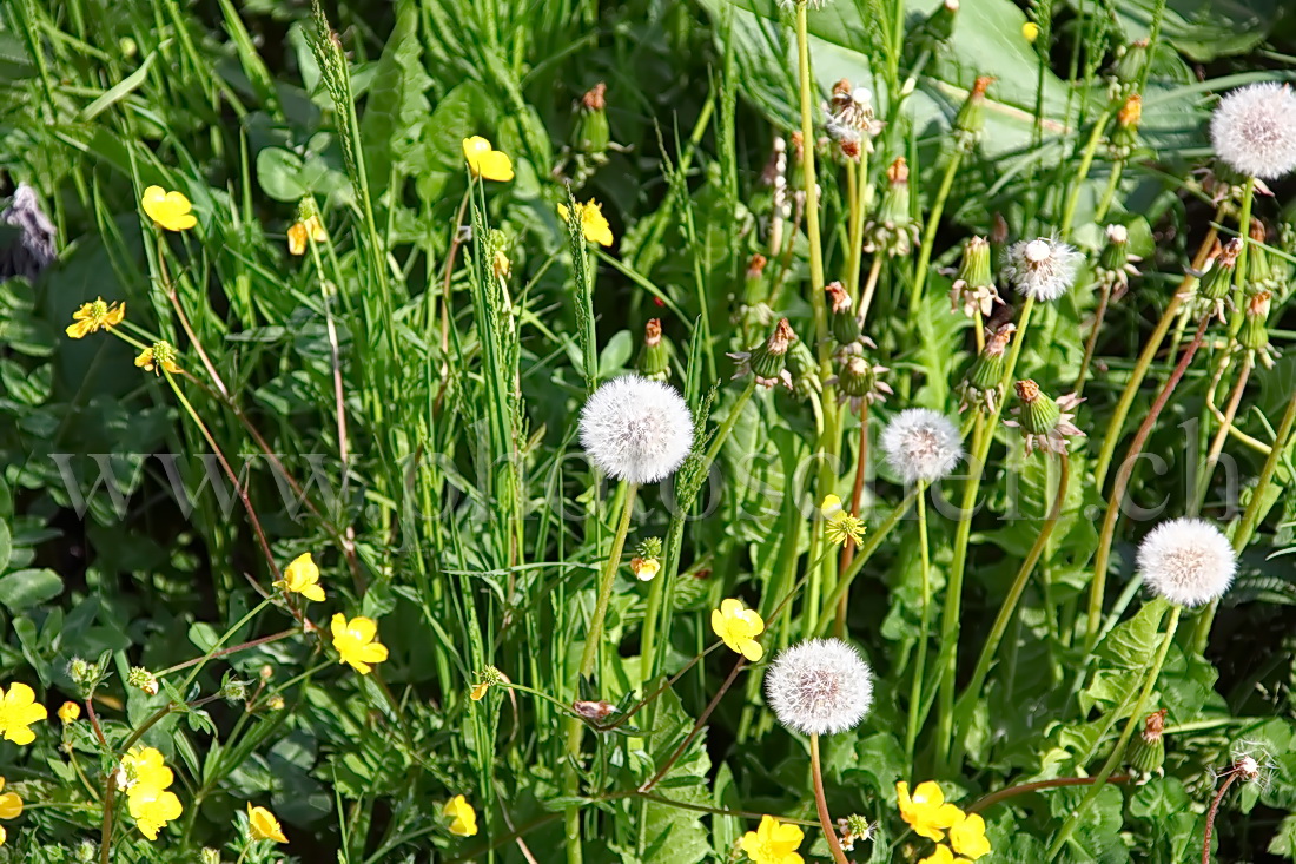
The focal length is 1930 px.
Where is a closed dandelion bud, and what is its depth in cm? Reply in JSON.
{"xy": [893, 217], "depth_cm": 81.6}
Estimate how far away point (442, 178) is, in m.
0.888
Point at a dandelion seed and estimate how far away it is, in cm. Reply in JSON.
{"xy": [636, 429], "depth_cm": 66.4}
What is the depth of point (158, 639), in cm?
85.5
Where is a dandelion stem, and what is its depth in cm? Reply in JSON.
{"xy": [963, 542], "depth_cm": 76.6}
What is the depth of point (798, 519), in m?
0.805
